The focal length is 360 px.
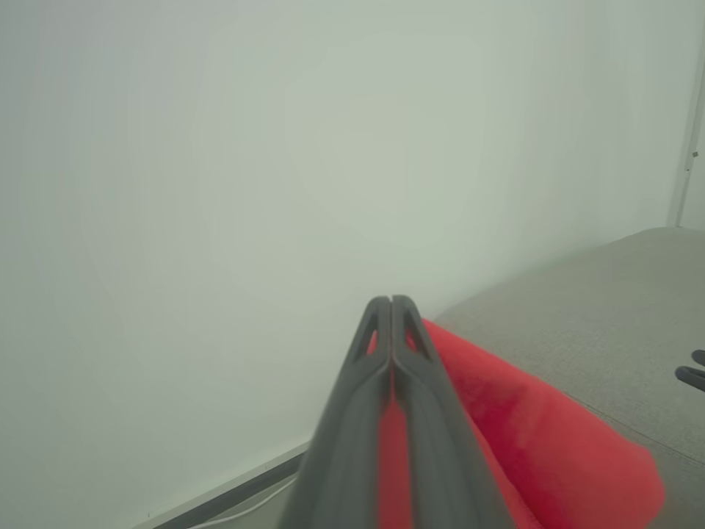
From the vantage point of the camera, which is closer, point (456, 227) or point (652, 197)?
point (456, 227)

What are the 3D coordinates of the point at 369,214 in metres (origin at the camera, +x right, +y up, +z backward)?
(0.037, 0.100, -0.715)

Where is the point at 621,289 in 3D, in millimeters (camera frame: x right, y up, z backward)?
(552, -49, -664)

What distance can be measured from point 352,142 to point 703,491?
683 mm

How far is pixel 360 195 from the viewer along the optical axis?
0.695 meters

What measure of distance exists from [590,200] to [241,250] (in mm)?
1096

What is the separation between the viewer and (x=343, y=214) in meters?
0.688

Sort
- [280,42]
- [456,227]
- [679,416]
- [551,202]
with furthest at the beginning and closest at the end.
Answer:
[551,202], [456,227], [280,42], [679,416]

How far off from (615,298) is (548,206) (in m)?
0.429

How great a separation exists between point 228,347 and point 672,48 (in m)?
1.525

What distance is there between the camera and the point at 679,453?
0.331m

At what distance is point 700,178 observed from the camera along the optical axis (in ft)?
3.246

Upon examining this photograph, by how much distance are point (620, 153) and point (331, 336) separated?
1.131 meters

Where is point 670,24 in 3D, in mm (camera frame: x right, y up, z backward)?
(955, 735, -949)

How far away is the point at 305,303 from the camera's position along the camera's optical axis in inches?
27.47

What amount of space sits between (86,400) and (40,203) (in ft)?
0.942

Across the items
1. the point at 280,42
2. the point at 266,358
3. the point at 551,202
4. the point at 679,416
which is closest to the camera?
the point at 679,416

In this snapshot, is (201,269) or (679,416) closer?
(679,416)

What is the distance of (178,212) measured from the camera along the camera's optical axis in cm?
55.7

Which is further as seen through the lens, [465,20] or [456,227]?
[456,227]

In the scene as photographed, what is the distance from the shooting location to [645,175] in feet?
4.069

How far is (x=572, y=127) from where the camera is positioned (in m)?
0.914

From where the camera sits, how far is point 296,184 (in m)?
0.632
